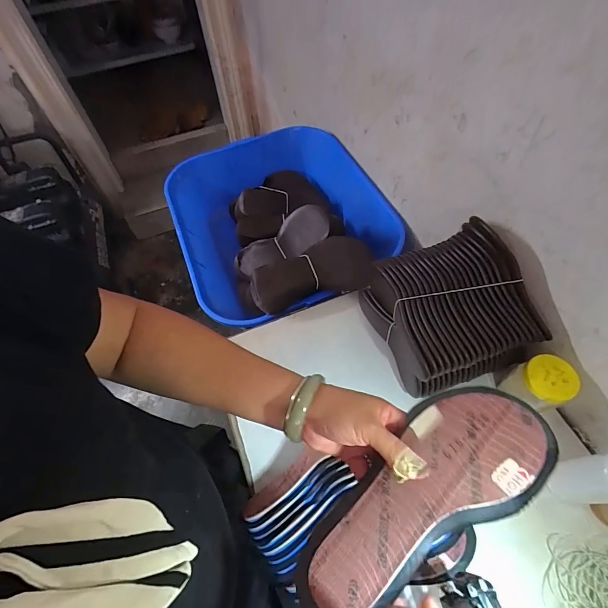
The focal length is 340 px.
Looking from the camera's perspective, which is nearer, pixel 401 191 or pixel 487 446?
pixel 487 446

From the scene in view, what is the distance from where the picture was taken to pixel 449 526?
28.3 cm

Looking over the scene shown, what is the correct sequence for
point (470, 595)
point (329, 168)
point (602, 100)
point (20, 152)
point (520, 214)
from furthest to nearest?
point (20, 152) → point (329, 168) → point (520, 214) → point (602, 100) → point (470, 595)

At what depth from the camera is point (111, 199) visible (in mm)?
1778

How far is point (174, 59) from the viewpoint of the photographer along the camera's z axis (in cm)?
222.0

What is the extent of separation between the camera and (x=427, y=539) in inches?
11.14

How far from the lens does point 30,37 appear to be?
4.336 feet

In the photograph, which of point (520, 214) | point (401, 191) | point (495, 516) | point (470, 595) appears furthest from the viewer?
point (401, 191)

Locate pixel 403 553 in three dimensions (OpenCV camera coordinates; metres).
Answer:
(0.081, 0.203, 0.279)

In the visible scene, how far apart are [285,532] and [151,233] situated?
175.4 centimetres

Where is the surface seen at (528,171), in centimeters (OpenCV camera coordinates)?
(32.5, -19.2, 50.0)

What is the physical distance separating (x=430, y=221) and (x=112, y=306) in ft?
2.143

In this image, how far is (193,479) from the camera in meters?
0.320

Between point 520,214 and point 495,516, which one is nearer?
point 495,516

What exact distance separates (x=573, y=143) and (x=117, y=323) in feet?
1.893

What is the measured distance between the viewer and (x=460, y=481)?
0.286m

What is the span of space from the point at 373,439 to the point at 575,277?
0.397 metres

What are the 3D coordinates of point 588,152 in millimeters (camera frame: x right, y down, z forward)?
(346, -185, 419)

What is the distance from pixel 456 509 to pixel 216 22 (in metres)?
1.871

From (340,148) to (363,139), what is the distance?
0.274ft

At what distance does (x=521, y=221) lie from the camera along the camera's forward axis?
539 millimetres

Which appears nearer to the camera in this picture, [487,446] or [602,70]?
[487,446]

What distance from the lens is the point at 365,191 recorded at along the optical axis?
3.083ft
